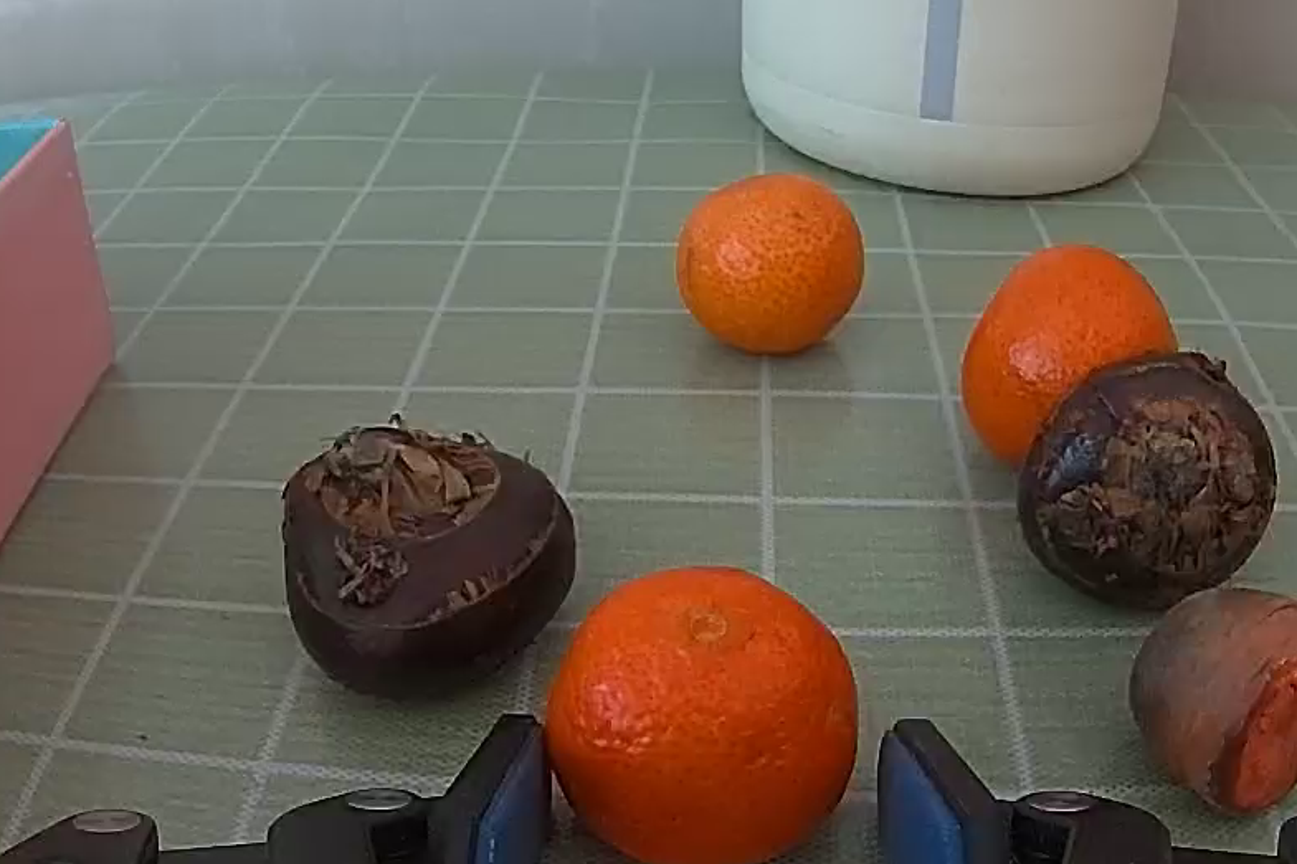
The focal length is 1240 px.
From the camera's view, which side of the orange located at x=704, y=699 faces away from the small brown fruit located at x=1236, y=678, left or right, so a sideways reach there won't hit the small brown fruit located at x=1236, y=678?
left
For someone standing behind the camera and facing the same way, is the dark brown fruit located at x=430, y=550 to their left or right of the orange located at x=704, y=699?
left
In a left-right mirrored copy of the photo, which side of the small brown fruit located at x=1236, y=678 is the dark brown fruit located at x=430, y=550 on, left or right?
right
